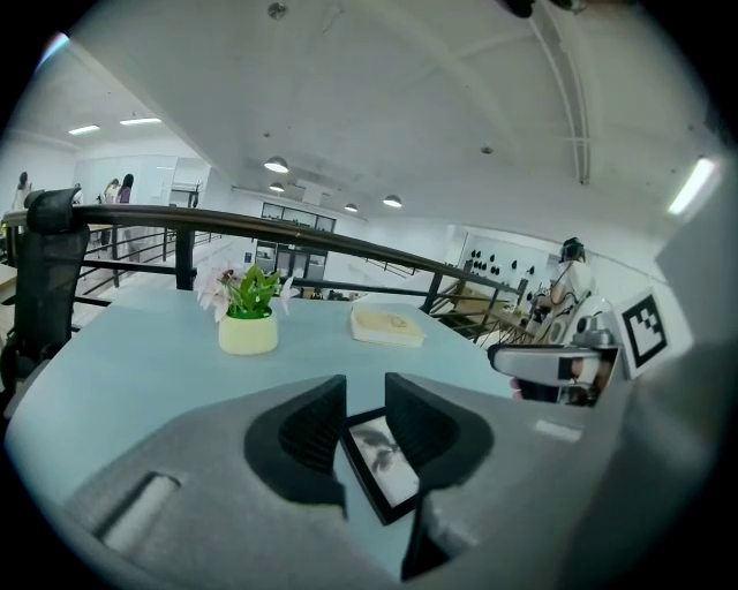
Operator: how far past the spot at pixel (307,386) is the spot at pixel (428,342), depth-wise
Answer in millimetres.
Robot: 467
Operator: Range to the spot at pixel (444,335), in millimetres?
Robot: 642
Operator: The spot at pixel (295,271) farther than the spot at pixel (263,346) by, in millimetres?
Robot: 6225
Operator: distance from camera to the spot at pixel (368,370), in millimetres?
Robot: 357
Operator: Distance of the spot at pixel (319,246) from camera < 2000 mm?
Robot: Yes.
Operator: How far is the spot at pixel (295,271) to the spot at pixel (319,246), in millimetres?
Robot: 6423
